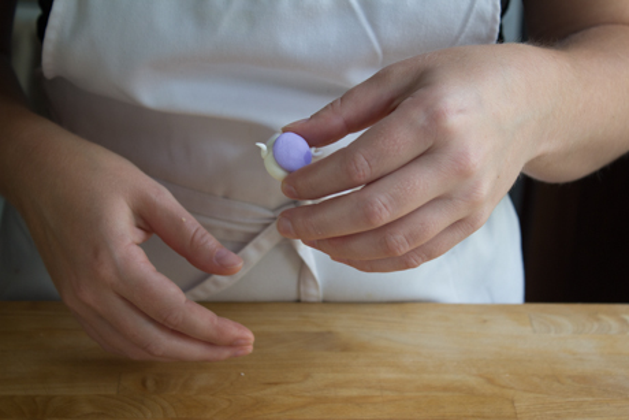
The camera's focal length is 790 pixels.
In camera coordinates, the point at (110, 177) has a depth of 41 cm.
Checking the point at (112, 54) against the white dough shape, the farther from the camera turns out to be the point at (112, 54).
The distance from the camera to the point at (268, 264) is 50 cm.
